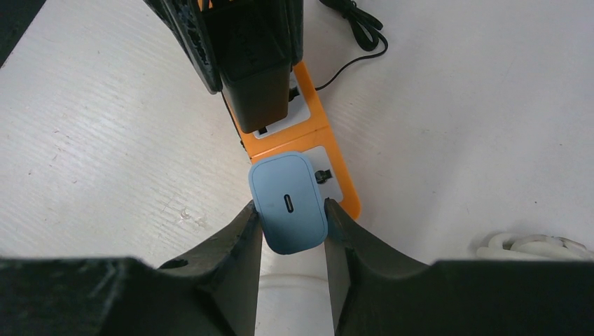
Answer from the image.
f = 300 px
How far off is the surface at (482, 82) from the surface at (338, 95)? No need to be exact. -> roughly 4 in
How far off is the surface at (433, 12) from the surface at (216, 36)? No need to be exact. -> roughly 7 in
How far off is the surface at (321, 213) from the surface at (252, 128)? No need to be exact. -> roughly 2 in
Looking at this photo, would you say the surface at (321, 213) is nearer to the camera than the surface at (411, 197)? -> yes
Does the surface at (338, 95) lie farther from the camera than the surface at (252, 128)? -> yes
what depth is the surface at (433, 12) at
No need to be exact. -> roughly 8 in
